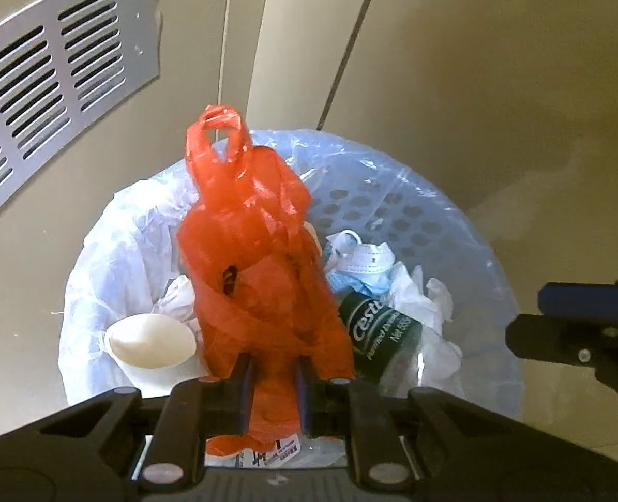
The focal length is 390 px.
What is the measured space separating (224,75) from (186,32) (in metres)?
0.063

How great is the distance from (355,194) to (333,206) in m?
0.015

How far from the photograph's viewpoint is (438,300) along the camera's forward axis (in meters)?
0.232

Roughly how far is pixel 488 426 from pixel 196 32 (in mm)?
220

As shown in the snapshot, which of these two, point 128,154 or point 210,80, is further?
point 210,80

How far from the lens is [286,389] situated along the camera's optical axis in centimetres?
13.5

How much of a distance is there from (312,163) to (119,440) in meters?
0.177

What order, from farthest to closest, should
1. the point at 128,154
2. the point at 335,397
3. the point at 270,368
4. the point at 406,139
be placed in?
the point at 406,139
the point at 128,154
the point at 270,368
the point at 335,397

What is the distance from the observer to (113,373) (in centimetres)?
14.5

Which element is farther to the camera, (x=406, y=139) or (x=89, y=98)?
(x=406, y=139)

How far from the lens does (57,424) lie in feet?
0.213

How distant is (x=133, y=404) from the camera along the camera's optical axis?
0.080 m

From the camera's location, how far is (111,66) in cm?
14.6

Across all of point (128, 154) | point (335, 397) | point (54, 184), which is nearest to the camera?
point (335, 397)

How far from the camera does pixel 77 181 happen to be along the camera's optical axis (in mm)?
173

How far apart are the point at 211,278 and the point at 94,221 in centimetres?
11.3

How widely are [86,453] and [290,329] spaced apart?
91 millimetres

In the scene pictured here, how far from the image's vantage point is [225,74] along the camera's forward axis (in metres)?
0.240

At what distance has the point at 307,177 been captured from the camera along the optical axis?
0.218 m

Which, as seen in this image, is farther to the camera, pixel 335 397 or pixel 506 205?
pixel 506 205

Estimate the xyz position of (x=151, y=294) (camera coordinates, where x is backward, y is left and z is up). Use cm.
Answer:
(-17.5, 7.6, -2.1)

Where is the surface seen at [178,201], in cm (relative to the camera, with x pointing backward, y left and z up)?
(-18.1, 6.3, 2.4)

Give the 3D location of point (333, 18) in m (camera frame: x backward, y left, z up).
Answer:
(-0.220, -0.019, 0.152)
